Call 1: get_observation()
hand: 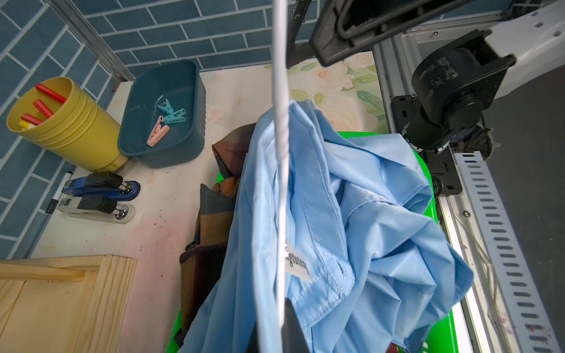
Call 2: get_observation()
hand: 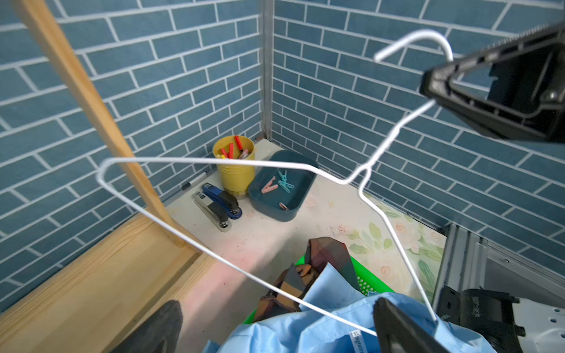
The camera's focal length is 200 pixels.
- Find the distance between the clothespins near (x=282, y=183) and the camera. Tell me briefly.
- That's 67.0 cm.
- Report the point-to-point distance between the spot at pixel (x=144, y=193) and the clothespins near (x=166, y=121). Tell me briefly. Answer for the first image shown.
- Looks like 17.4 cm.
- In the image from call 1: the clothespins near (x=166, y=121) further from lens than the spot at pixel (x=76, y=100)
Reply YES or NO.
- YES
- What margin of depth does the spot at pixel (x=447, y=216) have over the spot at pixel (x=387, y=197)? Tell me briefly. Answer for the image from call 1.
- Around 12.0 cm, I think.
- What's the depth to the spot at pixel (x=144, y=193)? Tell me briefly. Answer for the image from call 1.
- I'd say 40.5 cm.
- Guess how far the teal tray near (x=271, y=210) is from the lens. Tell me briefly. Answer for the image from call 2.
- Around 56.0 cm.
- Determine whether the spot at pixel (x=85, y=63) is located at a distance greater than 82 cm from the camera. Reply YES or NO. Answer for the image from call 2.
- NO
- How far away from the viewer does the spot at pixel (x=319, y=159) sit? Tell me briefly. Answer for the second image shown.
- 79.5 cm.
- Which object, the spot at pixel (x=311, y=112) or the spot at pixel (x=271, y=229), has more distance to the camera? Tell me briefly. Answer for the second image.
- The spot at pixel (x=311, y=112) is deeper.
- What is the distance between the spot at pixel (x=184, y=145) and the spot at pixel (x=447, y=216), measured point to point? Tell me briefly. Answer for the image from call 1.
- About 45.5 cm.
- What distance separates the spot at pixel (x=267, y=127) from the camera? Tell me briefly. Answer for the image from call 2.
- The depth is 86.4 cm.
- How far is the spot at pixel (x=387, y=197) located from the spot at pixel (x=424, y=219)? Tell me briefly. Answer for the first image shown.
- About 3.8 cm.
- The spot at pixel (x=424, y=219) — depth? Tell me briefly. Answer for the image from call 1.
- I'd say 14.5 cm.
